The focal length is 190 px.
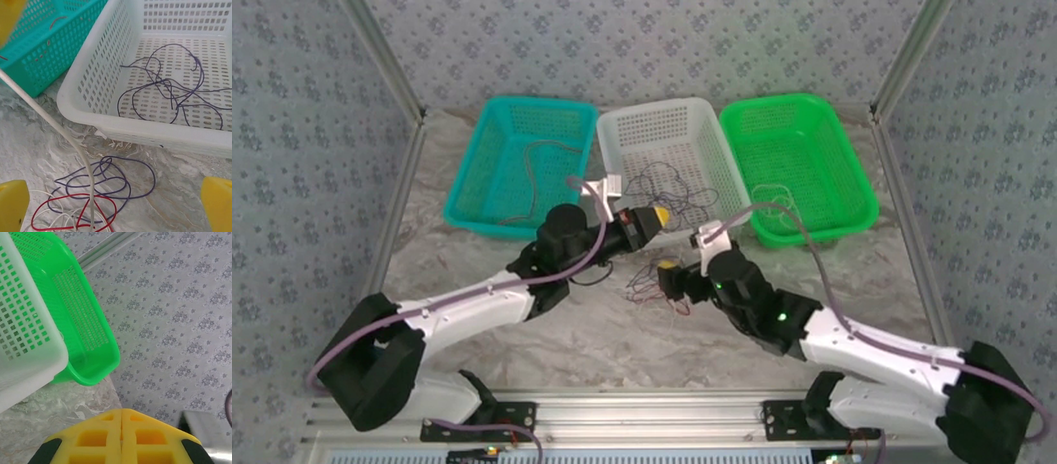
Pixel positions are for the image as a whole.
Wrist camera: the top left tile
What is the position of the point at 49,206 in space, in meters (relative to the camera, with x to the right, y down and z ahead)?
(-0.085, 0.115, 0.238)

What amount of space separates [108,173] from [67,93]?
0.122 metres

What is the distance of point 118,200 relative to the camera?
23.3 cm

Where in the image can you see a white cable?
(43,114)

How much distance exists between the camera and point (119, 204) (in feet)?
0.756

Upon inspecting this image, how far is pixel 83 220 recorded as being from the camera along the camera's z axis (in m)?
0.224

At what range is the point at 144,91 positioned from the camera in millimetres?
325

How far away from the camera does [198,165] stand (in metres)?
0.247

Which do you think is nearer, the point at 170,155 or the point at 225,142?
the point at 225,142

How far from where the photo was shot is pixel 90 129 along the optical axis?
0.300 m

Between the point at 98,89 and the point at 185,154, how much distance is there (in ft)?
0.496

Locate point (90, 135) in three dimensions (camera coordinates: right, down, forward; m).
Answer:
(-0.040, 0.030, 0.294)

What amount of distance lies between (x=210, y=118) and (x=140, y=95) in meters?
0.114

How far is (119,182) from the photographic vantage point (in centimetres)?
24.6

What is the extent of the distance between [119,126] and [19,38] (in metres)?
0.450

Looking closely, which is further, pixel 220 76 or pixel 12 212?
pixel 220 76

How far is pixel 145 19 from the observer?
409mm
